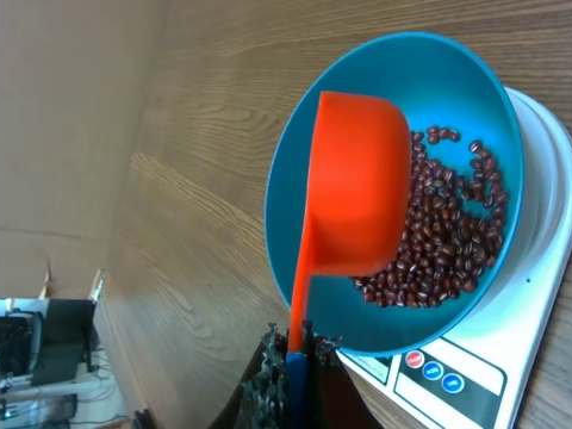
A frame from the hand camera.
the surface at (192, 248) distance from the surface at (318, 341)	517 millimeters
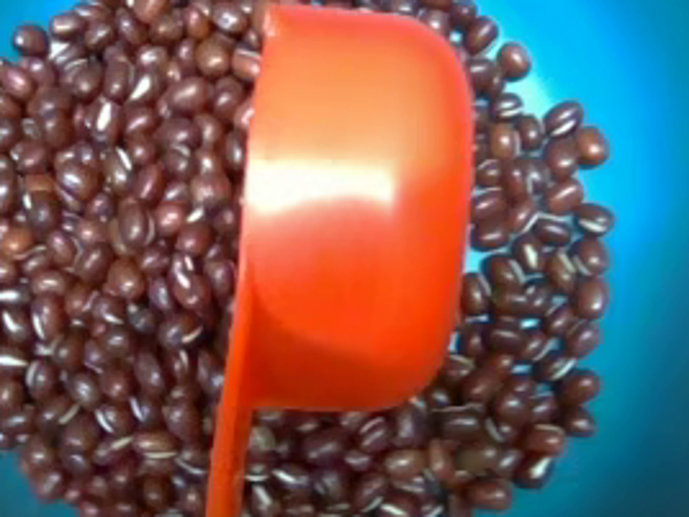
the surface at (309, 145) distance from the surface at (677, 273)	80 millimeters
